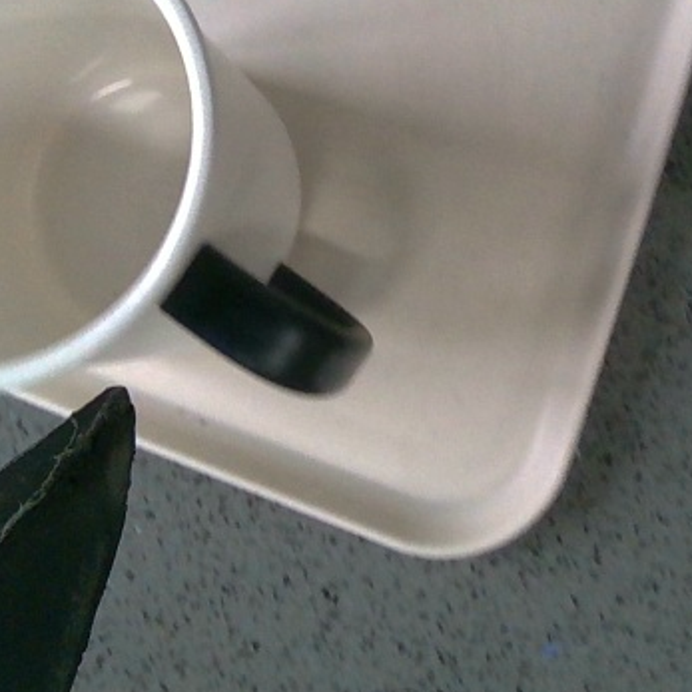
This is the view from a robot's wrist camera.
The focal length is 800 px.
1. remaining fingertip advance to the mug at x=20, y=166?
around 5.2 inches
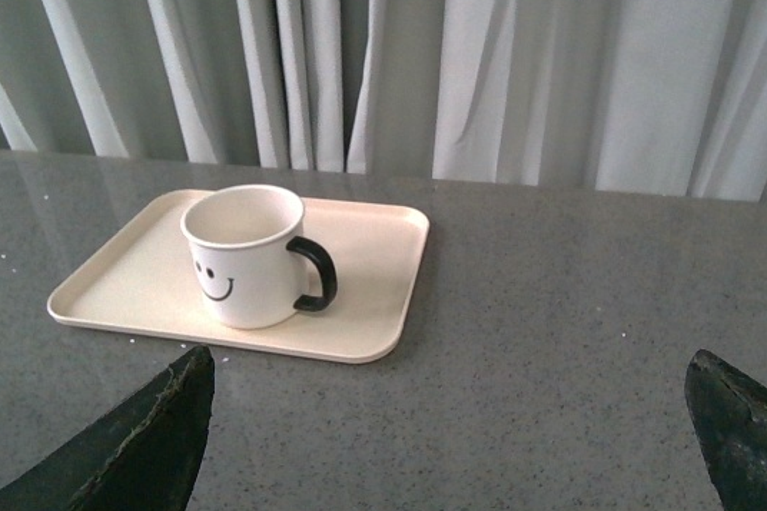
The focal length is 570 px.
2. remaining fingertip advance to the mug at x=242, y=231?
around 14.2 inches
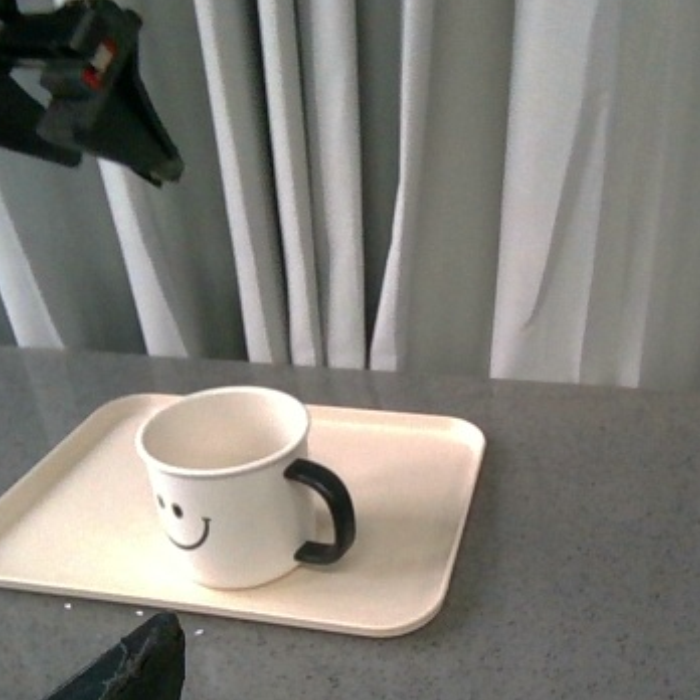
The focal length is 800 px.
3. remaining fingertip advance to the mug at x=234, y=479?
around 11.1 inches
